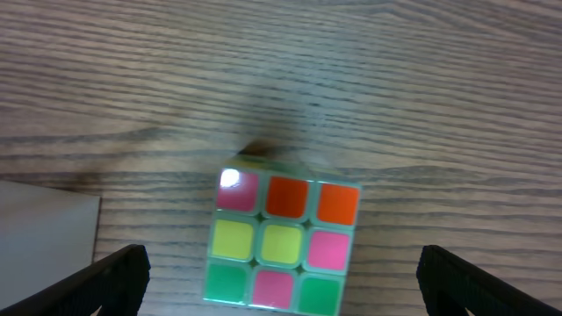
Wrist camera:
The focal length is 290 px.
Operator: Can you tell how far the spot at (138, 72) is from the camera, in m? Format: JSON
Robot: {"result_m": 0.158}
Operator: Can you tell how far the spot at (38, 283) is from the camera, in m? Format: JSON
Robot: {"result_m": 0.166}
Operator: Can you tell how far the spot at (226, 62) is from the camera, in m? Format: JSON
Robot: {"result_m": 0.158}
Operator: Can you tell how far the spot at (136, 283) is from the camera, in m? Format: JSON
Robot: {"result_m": 0.089}
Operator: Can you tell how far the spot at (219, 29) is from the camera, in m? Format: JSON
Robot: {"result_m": 0.157}
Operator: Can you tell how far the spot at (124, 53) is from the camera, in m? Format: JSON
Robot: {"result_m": 0.157}
